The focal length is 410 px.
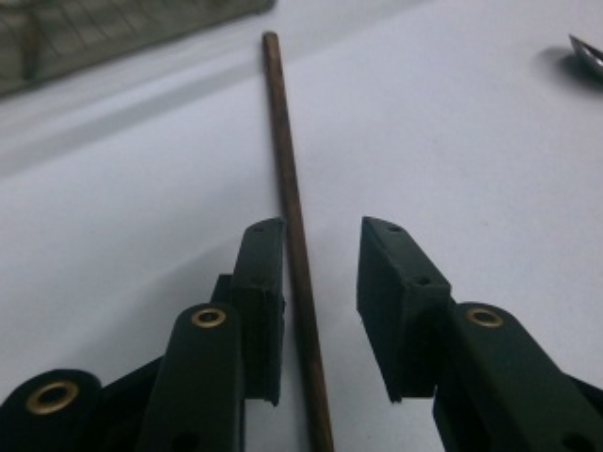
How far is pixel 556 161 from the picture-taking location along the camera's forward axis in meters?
0.179

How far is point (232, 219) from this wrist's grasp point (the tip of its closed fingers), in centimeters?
3.9

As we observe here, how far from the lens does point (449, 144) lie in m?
0.173

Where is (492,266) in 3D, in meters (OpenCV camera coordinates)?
(0.068, 0.015, 0.149)

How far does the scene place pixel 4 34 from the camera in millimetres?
141

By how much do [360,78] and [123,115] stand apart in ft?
0.331

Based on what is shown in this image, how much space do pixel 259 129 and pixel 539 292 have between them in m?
0.119

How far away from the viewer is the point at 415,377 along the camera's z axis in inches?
3.11

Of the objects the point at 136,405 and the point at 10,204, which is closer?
the point at 136,405

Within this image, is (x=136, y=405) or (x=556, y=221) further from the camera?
(x=556, y=221)

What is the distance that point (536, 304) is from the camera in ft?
0.477

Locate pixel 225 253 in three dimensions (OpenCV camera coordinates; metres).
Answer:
(-0.025, 0.009, 0.133)

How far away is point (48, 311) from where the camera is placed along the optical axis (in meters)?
0.115

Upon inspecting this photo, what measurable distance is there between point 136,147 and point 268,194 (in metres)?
0.051

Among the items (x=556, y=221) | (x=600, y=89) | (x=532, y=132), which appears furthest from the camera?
(x=600, y=89)

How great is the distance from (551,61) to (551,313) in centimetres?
13.8

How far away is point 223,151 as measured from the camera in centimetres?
15.1

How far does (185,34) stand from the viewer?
0.171 meters

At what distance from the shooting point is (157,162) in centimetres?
14.4

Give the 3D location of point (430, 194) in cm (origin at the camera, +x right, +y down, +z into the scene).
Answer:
(4.9, -1.2, 15.9)

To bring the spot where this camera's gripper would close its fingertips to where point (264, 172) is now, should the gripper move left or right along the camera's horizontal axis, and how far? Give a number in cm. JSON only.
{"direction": "left", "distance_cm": 1.8}

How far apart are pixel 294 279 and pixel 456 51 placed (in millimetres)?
146

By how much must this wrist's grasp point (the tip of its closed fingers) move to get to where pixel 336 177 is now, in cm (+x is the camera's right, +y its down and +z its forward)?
(0.8, -2.6, 4.1)

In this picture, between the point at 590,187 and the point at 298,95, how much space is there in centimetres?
12.8

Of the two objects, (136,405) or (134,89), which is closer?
(136,405)

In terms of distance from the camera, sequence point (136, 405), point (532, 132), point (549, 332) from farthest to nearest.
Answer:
point (532, 132) > point (549, 332) > point (136, 405)

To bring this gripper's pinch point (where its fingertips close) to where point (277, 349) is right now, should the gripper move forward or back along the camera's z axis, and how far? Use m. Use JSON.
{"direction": "back", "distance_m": 0.035}
